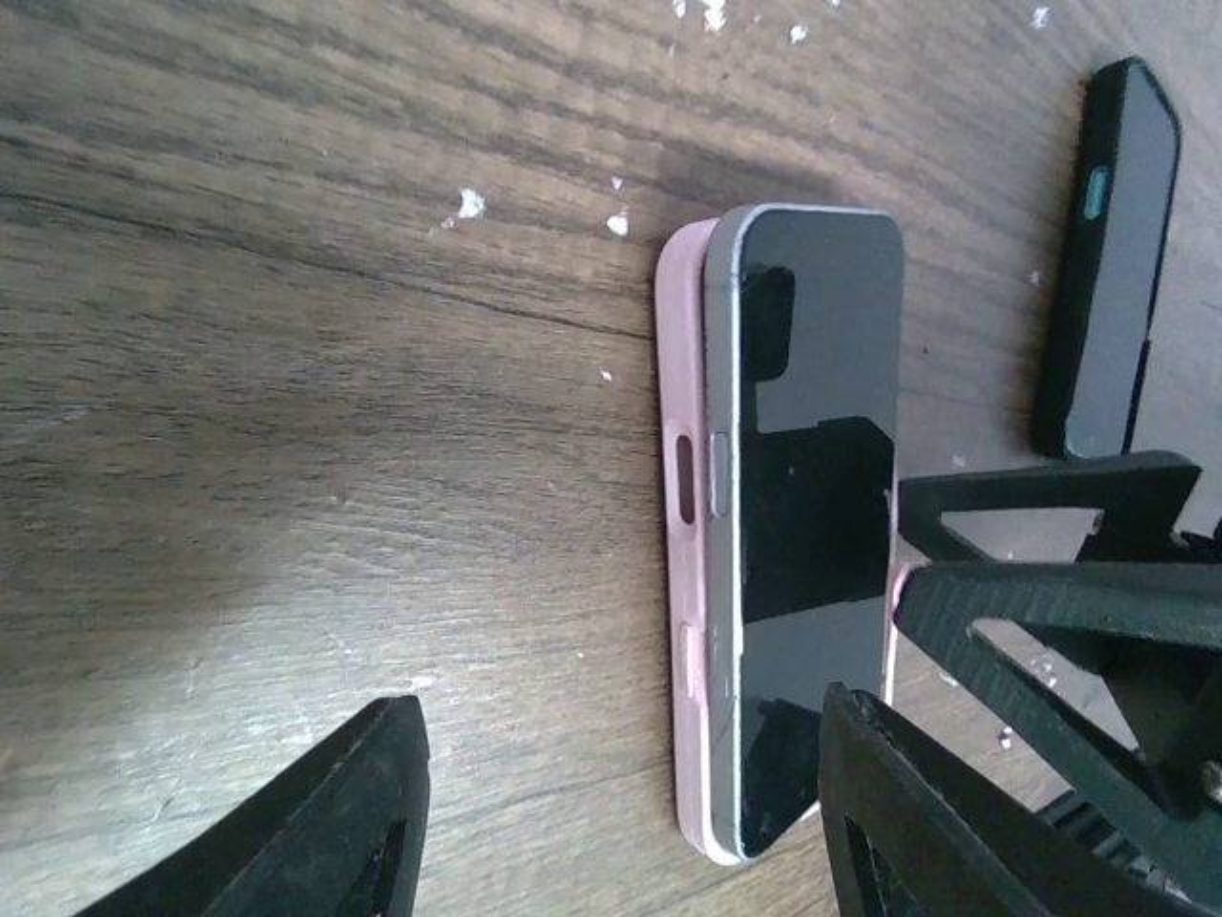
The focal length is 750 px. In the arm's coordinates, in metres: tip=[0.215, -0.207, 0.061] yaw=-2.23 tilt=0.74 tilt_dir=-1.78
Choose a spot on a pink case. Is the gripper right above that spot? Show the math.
Pink case: pixel (680, 266)
Where the gripper would land: (436, 626)
Gap right in the picture: about 0.049 m
Gap up in the picture: about 0.066 m
Picture right, in the arm's axes = (cos(yaw), sin(yaw)) = (cos(-2.23), sin(-2.23)) = (-0.612, -0.790)
Picture up, in the arm's axes = (-sin(yaw), cos(yaw)) = (0.790, -0.612)
Move = gap right * picture right + gap up * picture up = 0.049 * (-0.612, -0.790) + 0.066 * (0.790, -0.612) = (0.022, -0.079) m
New position = tip + move = (0.215, -0.207) + (0.022, -0.079) = (0.237, -0.286) m
Length of the move = sqrt(0.022^2 + (-0.079)^2) = 0.082 m
Lined up (within 0.02 m)? 0.082 >= 0.02, so no
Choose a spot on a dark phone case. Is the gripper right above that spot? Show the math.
Dark phone case: pixel (1110, 85)
Where the gripper would land: (436, 626)
Gap right in the picture: about 0.266 m
Gap up in the picture: about 0.147 m
Picture right, in the arm's axes = (cos(yaw), sin(yaw)) = (cos(-2.23), sin(-2.23)) = (-0.612, -0.790)
Picture up, in the arm's axes = (-sin(yaw), cos(yaw)) = (0.790, -0.612)
Move = gap right * picture right + gap up * picture up = 0.266 * (-0.612, -0.790) + 0.147 * (0.790, -0.612) = (-0.047, -0.300) m
New position = tip + move = (0.215, -0.207) + (-0.047, -0.300) = (0.168, -0.507) m
Length of the move = sqrt((-0.047)^2 + (-0.300)^2) = 0.304 m
Lined up (within 0.02 m)? 0.304 >= 0.02, so no
